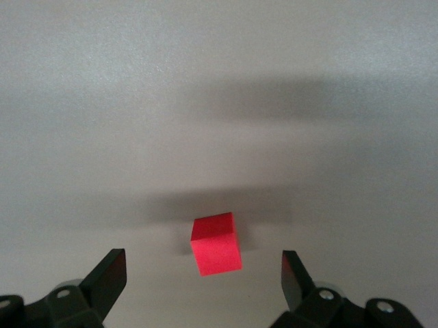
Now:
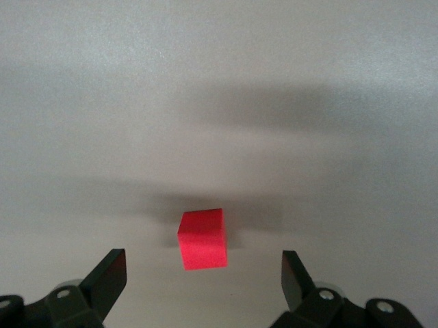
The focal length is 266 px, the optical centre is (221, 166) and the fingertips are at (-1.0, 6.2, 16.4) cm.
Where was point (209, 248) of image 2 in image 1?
[222, 252]
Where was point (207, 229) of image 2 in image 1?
[218, 233]
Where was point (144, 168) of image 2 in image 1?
[152, 179]
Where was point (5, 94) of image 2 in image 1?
[13, 121]
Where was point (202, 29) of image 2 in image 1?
[196, 39]
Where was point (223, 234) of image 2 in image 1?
[235, 237]
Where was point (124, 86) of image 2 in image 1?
[125, 102]
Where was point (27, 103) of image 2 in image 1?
[33, 128]
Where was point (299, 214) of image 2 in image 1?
[308, 211]
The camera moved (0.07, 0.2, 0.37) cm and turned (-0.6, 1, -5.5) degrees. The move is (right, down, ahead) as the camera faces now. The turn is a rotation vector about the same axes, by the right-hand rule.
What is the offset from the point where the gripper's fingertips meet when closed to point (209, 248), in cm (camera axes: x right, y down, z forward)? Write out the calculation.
Match in image 1: (222, 252)
Lens distortion: small
Without the rotation = (222, 252) rotated by (0.6, -1, 5.5) degrees = (209, 248)
Parallax in x = 209 - 209 = 0 px, too small to triangulate
Depth: about 19.1 cm
Right of the camera = (x - centre x) * depth / focal length = (209 - 221) * 19.1 / 266 = -0.9 cm
Down from the camera = (y - centre y) * depth / focal length = (248 - 166) * 19.1 / 266 = 5.9 cm
Offset = (right, down, depth) - fingertips = (-0.9, 5.9, 19.1) - (-1.0, 6.2, 16.4) = (0.1, -0.3, 2.7) cm
Between the fingers? no
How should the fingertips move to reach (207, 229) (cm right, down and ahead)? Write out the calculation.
Match in image 1: (218, 233)
Lens distortion: small
Without the rotation = (218, 233) rotated by (0.6, -1, 5.5) degrees = (207, 229)
Parallax in x = 207 - 207 = 0 px, too small to triangulate
Depth: about 19.3 cm
Right of the camera = (x - centre x) * depth / focal length = (207 - 221) * 19.3 / 266 = -1.0 cm
Down from the camera = (y - centre y) * depth / focal length = (229 - 166) * 19.3 / 266 = 4.6 cm
Offset = (right, down, depth) - fingertips = (-1.0, 4.6, 19.3) - (-1.0, 6.2, 16.4) = (0.0, -1.6, 2.9) cm
Between the fingers? no
